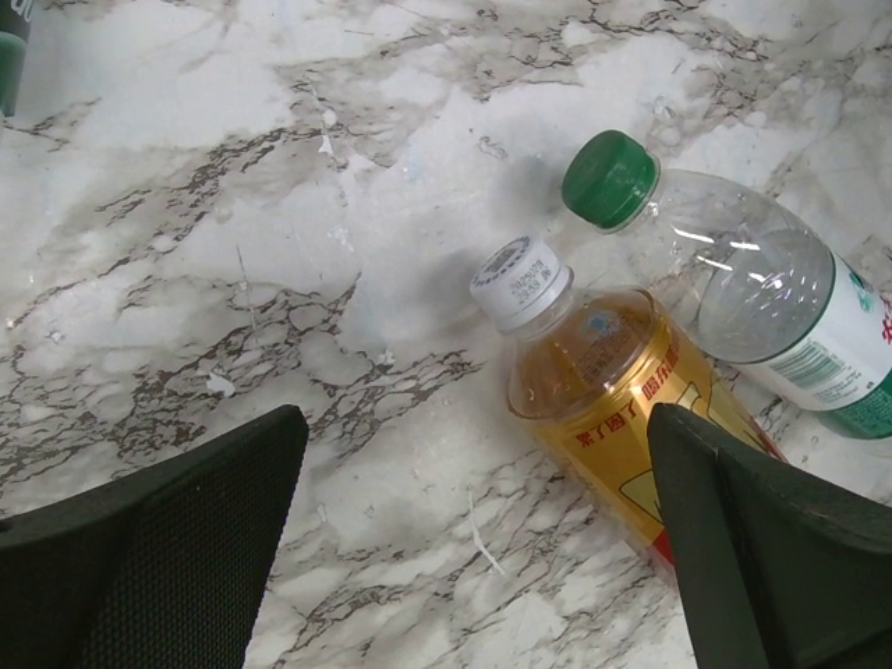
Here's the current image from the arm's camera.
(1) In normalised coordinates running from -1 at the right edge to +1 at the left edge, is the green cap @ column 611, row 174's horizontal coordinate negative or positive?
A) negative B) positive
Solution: A
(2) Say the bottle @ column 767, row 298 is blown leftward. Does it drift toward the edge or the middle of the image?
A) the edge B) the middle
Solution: B
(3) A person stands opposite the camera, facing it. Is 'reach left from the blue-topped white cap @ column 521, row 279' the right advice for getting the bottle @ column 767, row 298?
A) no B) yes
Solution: B
